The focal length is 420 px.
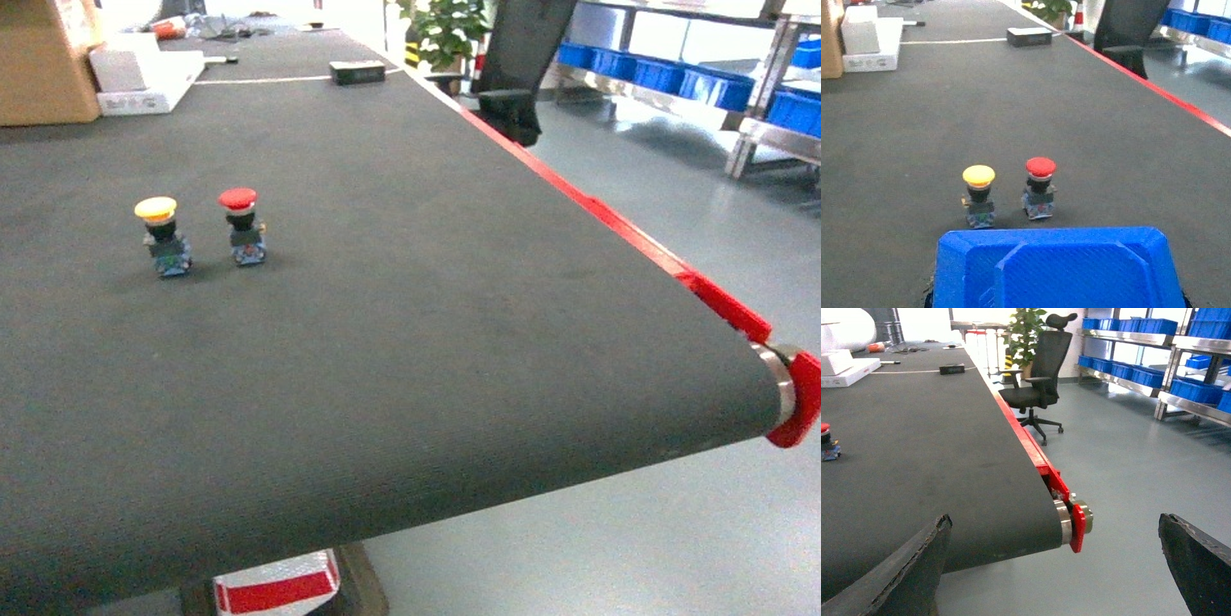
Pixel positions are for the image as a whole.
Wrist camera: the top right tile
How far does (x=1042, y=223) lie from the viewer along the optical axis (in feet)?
1.794

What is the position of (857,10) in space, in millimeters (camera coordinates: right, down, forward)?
(-508, -432, 1258)

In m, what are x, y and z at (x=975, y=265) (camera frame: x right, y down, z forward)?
(-0.009, 0.020, 0.072)

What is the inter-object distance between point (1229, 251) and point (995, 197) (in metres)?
0.314

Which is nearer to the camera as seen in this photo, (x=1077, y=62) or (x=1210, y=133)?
(x=1210, y=133)

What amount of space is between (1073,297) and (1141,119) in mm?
877

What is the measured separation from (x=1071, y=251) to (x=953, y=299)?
2.3 cm

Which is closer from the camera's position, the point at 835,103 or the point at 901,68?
the point at 835,103

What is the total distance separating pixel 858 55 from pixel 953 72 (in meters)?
0.254

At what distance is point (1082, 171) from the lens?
2.255 ft

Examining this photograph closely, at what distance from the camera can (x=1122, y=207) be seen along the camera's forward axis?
1.955 feet

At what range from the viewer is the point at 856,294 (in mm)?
429

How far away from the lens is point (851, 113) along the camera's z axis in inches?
34.52

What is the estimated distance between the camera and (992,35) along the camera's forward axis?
5.127 ft

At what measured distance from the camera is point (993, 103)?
3.136 ft

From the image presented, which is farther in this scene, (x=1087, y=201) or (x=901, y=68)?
(x=901, y=68)

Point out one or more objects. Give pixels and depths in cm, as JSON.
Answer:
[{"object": "dark belt", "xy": [821, 194], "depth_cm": 59.9}]

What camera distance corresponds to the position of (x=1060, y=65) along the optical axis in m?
1.243
